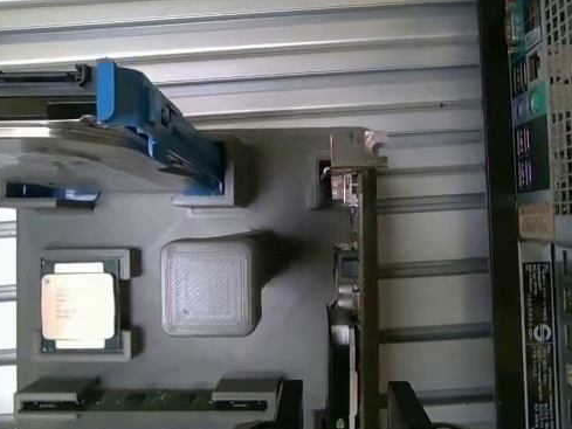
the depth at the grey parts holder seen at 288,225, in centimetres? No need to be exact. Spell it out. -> Twenty-seven centimetres.
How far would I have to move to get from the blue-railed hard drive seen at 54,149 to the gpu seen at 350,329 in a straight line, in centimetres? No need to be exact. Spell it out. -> Thirteen centimetres.
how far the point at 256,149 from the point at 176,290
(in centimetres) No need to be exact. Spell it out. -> Fifteen centimetres.
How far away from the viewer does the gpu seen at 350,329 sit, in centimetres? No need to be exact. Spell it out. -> Twenty centimetres.
